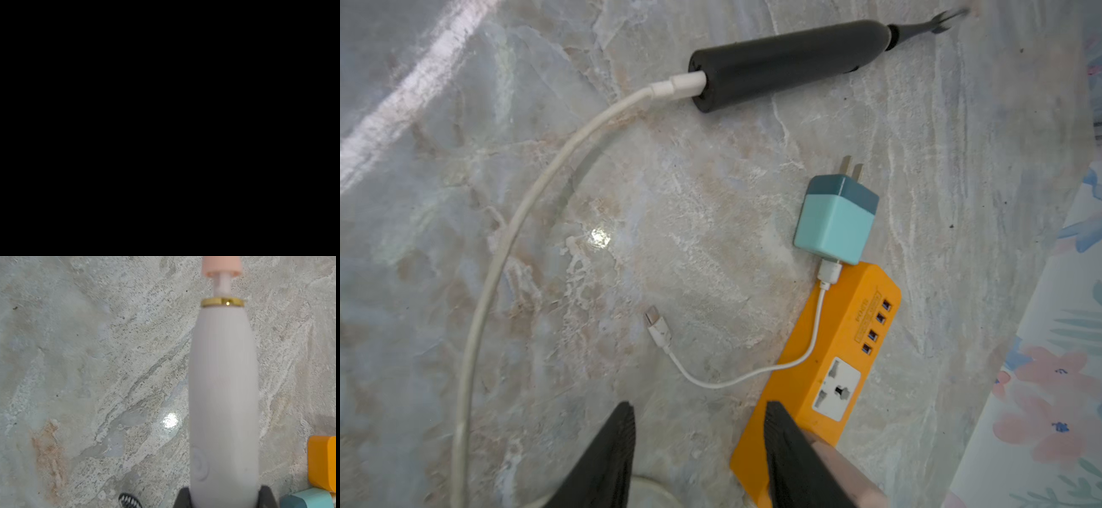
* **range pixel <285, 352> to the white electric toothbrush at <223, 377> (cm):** 23.2
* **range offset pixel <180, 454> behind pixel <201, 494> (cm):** 15.9
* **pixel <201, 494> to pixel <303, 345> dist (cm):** 25.6
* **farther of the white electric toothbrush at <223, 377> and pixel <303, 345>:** pixel <303, 345>
